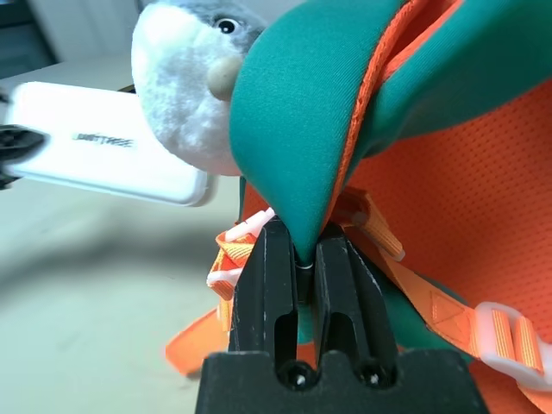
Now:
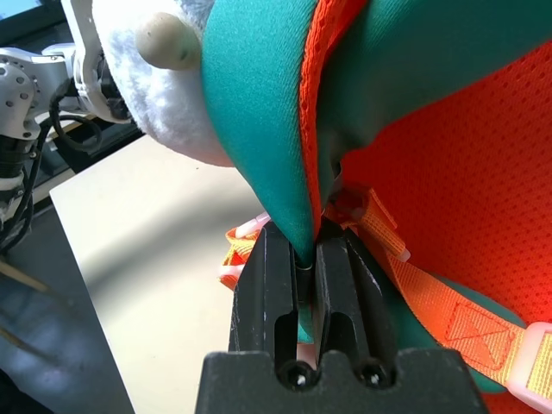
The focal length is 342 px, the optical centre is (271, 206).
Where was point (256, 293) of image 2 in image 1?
on the gripper
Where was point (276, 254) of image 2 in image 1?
on the gripper
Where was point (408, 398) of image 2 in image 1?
on the gripper
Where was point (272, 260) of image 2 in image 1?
on the gripper
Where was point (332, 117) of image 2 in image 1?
moved
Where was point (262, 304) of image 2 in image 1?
on the gripper
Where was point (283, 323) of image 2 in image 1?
on the gripper
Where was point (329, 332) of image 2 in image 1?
on the gripper
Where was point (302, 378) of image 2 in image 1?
on the gripper
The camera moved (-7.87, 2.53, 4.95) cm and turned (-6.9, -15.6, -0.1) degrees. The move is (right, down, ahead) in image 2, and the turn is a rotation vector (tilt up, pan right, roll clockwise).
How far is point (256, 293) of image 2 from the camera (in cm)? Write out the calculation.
In image 1: it moves with the camera, so can't triangulate
Depth ~ 8.4 cm
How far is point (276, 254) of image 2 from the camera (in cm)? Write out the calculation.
In image 1: it moves with the camera, so can't triangulate
Depth ~ 9.6 cm
